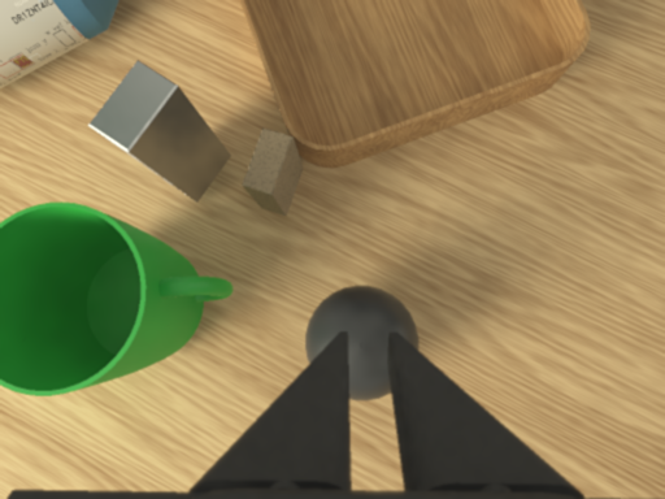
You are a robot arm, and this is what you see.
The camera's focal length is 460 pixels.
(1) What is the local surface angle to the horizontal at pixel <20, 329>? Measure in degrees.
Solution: roughly 89 degrees
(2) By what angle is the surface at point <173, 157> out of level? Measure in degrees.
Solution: roughly 90 degrees
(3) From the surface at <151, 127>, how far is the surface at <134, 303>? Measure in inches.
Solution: roughly 5.3 inches
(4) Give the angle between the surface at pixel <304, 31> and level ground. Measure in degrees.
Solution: roughly 0 degrees
